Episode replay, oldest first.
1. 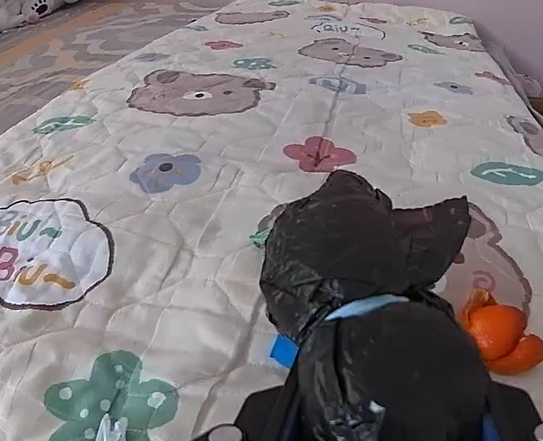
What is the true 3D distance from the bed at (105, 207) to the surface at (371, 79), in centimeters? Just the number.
56.0
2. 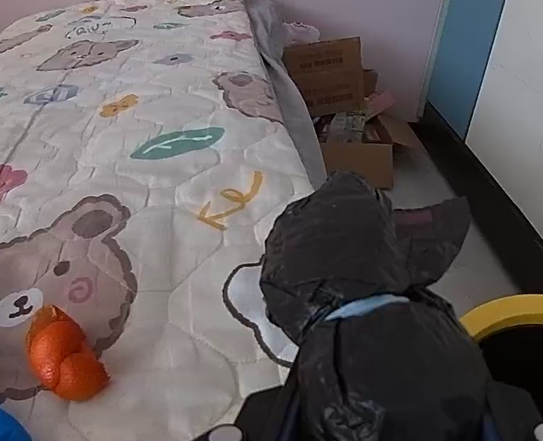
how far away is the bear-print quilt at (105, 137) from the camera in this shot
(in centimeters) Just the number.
50.6
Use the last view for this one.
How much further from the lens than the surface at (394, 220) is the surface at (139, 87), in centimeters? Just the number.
49.0
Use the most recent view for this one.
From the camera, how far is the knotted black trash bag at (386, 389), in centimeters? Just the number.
8.0
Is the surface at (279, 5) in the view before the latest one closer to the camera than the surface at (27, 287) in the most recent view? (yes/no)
no
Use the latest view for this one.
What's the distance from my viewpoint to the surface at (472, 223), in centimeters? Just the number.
129.8
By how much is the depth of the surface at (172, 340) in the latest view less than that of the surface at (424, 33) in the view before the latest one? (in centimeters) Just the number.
88.9
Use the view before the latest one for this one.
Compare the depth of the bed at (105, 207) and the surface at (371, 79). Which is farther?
surface at (371, 79)
